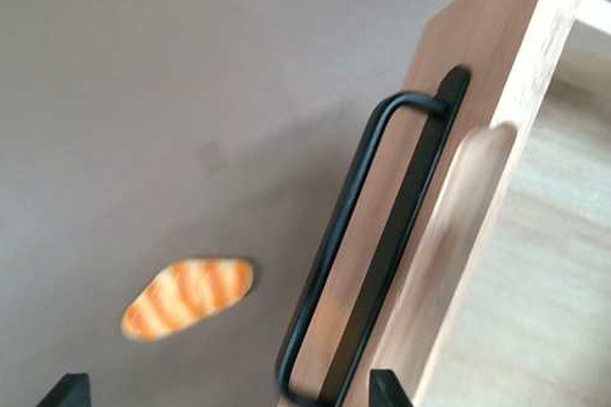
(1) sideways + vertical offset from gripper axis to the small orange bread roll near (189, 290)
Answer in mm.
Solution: To line the gripper up with the small orange bread roll near (189, 290) in its own frame, it should move 55 millimetres to the left and 76 millimetres down.
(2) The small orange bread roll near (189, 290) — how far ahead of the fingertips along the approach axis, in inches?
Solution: Around 11 inches to go.
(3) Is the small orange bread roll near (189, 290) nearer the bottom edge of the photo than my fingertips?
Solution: No.
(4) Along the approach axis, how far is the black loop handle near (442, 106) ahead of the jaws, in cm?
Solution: The black loop handle near (442, 106) is 4 centimetres ahead.
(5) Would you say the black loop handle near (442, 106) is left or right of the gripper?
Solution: Right, judging by the image.
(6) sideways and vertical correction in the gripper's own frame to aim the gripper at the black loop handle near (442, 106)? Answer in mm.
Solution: To center the black loop handle near (442, 106) on the tool axis, the gripper moves 86 millimetres to the right and 87 millimetres up.
